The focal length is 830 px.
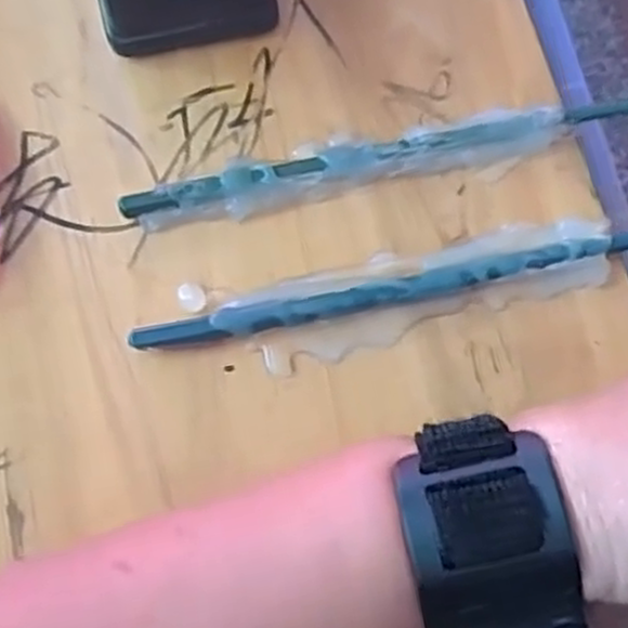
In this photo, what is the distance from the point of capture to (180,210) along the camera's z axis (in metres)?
0.28

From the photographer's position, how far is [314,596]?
0.573 ft

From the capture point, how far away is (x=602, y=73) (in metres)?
1.11

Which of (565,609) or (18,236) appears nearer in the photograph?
(565,609)

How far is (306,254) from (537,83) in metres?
0.10

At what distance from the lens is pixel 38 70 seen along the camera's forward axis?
30.4 cm

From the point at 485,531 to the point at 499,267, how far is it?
0.11 metres

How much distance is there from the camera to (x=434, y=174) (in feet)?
0.92

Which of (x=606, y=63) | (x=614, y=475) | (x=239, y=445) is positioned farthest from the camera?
(x=606, y=63)

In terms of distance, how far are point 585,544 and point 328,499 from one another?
0.06 m

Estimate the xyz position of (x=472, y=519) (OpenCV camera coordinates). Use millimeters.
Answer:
(34, 44, 176)

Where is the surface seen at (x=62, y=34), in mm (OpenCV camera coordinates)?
(-92, -102, 308)

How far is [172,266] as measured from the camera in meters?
0.28

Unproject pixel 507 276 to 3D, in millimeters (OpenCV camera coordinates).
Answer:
(62, -12, 262)

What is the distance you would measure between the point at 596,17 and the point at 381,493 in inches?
43.84

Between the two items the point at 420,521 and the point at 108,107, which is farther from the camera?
the point at 108,107

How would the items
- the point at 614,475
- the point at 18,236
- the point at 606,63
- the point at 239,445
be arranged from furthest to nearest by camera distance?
1. the point at 606,63
2. the point at 18,236
3. the point at 239,445
4. the point at 614,475

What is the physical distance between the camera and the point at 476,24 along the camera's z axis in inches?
11.73

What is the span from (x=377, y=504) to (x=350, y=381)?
0.249 feet

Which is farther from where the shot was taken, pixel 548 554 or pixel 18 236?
pixel 18 236

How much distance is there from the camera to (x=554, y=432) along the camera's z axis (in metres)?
0.19

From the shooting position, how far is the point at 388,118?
0.944ft

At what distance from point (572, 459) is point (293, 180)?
13.9cm
